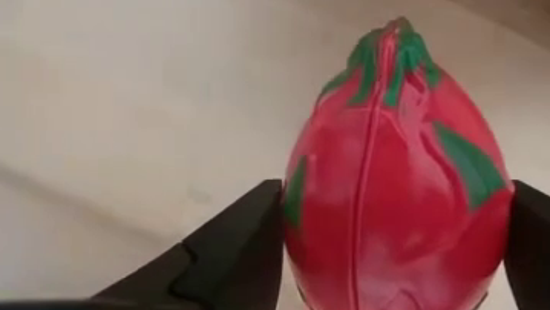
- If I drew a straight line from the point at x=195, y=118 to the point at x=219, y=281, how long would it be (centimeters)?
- 9.9 cm
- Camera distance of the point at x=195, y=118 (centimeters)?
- 16.0 cm
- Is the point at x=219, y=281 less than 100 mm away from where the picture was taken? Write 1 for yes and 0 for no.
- 1
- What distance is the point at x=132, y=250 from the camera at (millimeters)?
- 187 mm
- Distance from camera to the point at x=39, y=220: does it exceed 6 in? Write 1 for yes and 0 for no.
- 1
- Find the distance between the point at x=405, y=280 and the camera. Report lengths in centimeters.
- 8.6 cm
